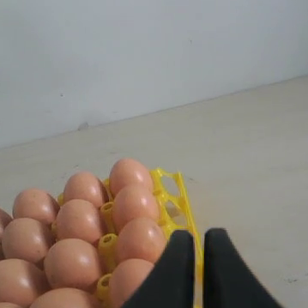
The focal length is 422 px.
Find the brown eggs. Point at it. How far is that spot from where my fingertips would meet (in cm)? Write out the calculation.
Where the fingertips would meet: pixel (199, 257), depth ≈ 12.0 cm
Brown eggs: pixel (75, 261), depth ≈ 33.1 cm
Ahead = object depth - fingertip depth = 33.1 - 12.0 = 21.1 cm
Right of the fingertips ≈ -9.8 cm
Down from the fingertips ≈ 5.9 cm
Total distance = √(ahead² + right² + down²) = √(21.1² + (-9.8)² + 5.9²) = 24.0 cm
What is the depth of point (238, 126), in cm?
59.0
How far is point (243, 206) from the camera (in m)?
0.439
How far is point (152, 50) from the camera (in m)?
0.633
